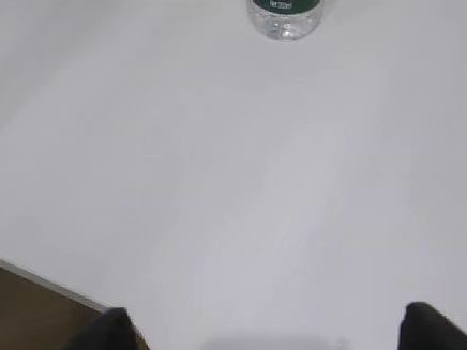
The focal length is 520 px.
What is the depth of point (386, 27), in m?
0.411
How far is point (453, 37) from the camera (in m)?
0.408
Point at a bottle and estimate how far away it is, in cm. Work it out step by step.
Pixel: (286, 20)
Edges: (251, 20), (319, 20)
Apparent size = 319 - 251 = 68 px
True size: about 5.3 cm
Distance = focal length * true size / apparent size = 520 * 5.3 / 68 = 40.5 cm
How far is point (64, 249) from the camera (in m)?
0.298
